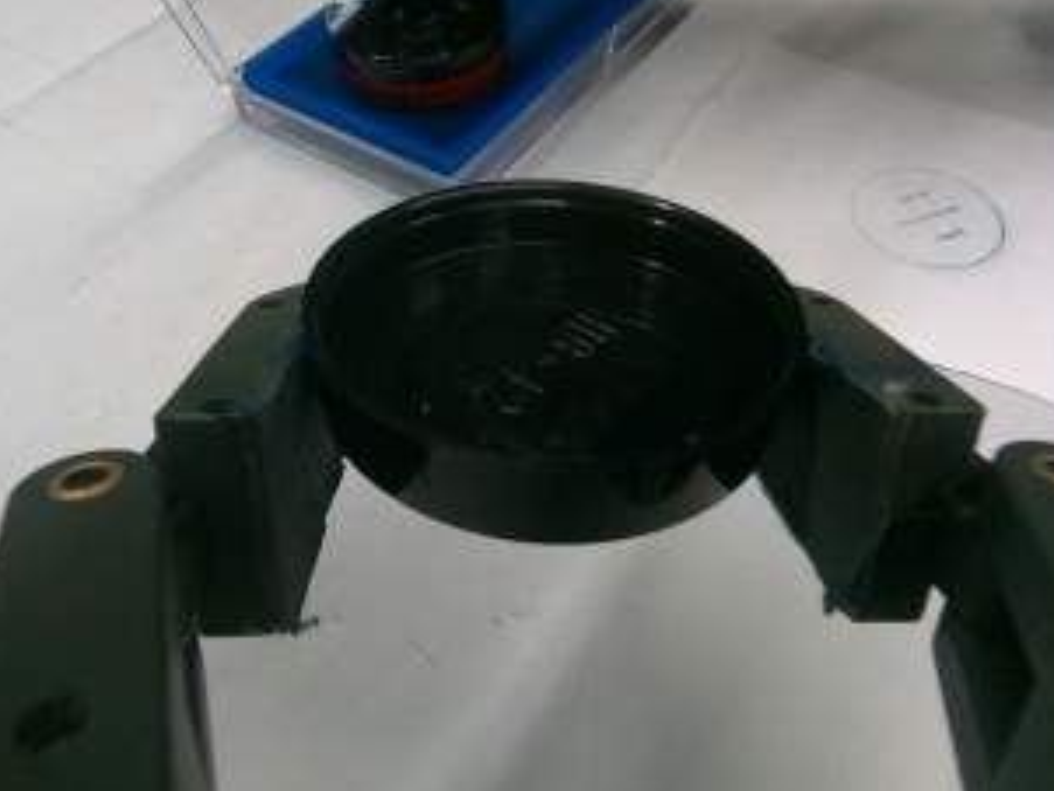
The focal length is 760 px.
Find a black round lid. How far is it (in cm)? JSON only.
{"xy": [551, 344], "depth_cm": 10.9}
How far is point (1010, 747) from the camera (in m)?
0.06
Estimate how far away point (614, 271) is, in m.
0.12
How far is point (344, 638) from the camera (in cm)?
14.7
